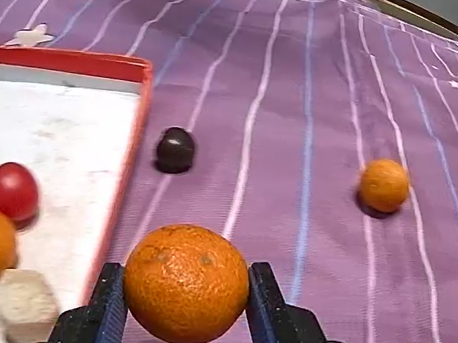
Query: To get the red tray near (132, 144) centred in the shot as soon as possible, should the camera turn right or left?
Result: left
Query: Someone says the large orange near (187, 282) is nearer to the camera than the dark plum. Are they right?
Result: yes
